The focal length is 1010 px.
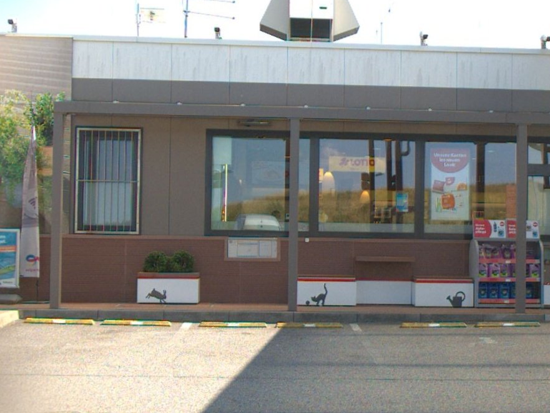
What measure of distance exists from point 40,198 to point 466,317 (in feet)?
24.3

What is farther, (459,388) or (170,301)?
(170,301)

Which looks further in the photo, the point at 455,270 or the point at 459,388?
the point at 455,270

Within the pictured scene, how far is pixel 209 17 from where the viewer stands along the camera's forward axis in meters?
18.7

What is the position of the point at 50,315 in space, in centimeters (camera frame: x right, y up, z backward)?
(-342, -158, -1569)

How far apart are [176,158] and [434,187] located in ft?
15.1

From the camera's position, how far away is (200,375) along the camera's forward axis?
10.3 metres

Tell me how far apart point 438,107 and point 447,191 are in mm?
1443

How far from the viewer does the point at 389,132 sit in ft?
57.8

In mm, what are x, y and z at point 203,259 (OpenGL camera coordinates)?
(-1221, -867, -17496)

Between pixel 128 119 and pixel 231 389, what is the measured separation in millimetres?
8884

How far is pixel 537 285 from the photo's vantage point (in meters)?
17.4

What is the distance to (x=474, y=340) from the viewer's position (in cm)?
1330

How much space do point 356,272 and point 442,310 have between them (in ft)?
6.39

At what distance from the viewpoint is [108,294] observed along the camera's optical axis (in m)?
17.4

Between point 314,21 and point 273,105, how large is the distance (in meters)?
3.34

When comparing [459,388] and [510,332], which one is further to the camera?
[510,332]

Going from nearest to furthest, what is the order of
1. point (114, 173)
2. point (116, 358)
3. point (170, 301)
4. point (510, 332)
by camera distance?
1. point (116, 358)
2. point (510, 332)
3. point (170, 301)
4. point (114, 173)

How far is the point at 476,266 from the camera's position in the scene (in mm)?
17088

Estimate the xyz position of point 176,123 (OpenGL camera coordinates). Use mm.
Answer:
(-1690, 1370, -17606)

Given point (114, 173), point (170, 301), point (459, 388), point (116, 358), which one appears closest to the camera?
point (459, 388)

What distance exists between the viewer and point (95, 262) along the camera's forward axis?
1746 centimetres

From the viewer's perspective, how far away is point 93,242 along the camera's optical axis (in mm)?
17460
